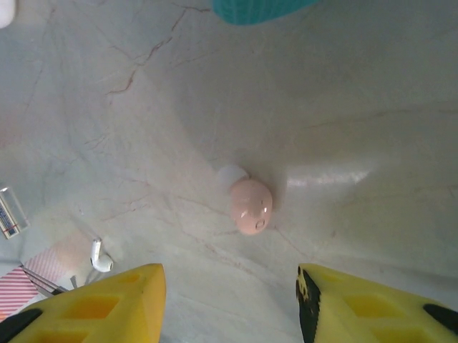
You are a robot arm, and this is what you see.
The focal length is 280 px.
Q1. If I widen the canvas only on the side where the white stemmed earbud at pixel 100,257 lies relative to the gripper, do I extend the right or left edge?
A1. Left.

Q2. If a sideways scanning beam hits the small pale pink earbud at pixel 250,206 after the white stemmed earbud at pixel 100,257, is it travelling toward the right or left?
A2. Right.

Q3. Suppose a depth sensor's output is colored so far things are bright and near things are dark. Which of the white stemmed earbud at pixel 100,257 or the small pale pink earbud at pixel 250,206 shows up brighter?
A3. The white stemmed earbud.

